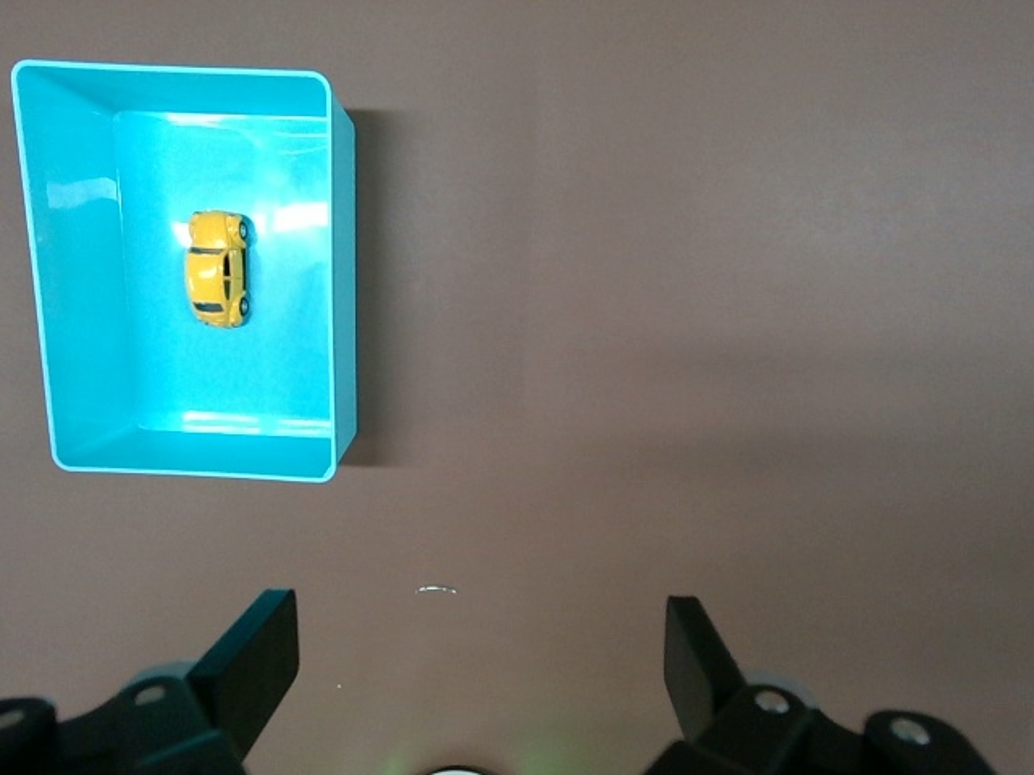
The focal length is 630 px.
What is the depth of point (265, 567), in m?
0.647
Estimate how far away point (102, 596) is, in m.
0.654
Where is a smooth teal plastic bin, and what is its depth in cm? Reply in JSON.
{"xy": [126, 146], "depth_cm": 56.8}
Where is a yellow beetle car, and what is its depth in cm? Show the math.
Pixel: (217, 257)
Edge pixels: (217, 210), (217, 325)
Apparent span = 325 - 210 = 115 px
Real span ~ 10.2 cm
Distance from the camera = focal length * real span / apparent span = 630 * 10.2 / 115 = 55.9 cm
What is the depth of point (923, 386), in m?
0.602
